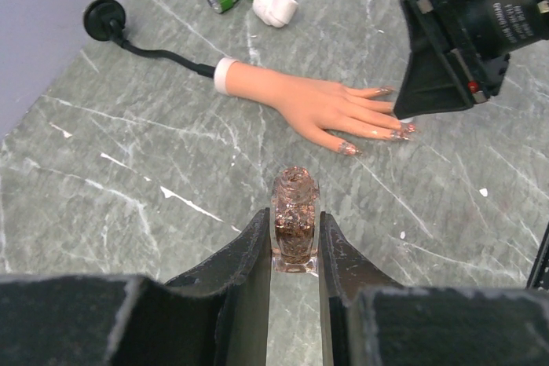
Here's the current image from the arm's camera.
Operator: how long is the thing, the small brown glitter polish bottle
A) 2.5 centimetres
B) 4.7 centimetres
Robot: B
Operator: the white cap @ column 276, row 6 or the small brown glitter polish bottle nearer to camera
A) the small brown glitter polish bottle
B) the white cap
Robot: A
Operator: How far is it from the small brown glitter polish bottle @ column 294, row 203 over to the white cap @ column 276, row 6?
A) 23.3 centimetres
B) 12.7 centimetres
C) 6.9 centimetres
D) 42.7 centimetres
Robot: D
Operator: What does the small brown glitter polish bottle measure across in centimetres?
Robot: 1.9 centimetres.
